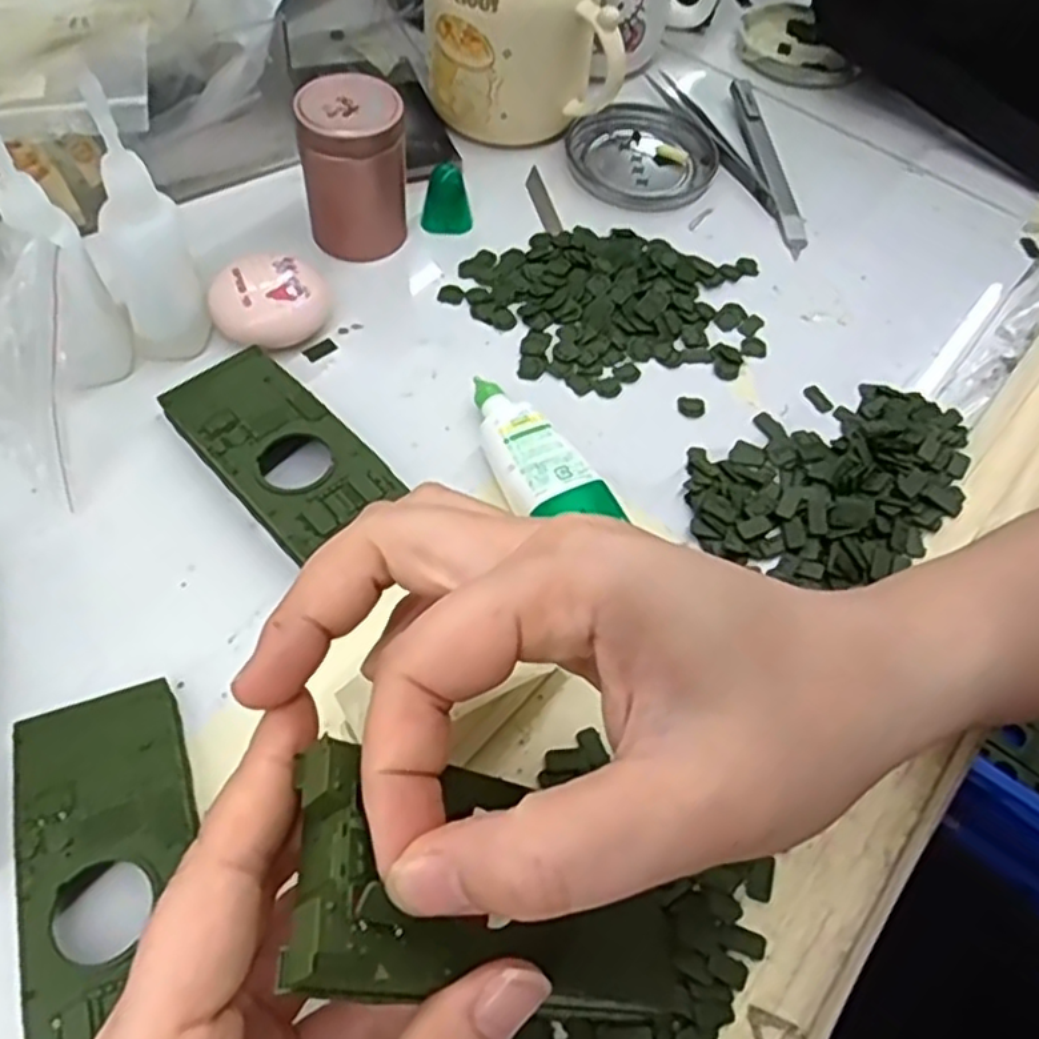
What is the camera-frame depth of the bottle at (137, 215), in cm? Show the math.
Edges: (82, 73), (177, 359)
Physical size across the view ≈ 11.2 cm
Size in pixels = √((177 - 82)² + (359 - 73)²) = 301 px
Focal length ≈ 830 px
Distance = focal length × physical size / size in pixels = 830 × 11.2 / 301 = 30.9 cm
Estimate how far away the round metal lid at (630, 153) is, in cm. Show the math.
Edges: (566, 157), (718, 157)
Physical size across the view ≈ 8.1 cm
Size in pixels = 718 - 566 = 152 px
Distance = focal length × physical size / size in pixels = 830 × 8.1 / 152 = 44.2 cm
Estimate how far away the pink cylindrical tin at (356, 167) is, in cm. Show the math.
Edges: (347, 72), (354, 262)
Physical size across the view ≈ 8.4 cm
Size in pixels = √((354 - 347)² + (262 - 72)²) = 190 px
Distance = focal length × physical size / size in pixels = 830 × 8.4 / 190 = 36.7 cm
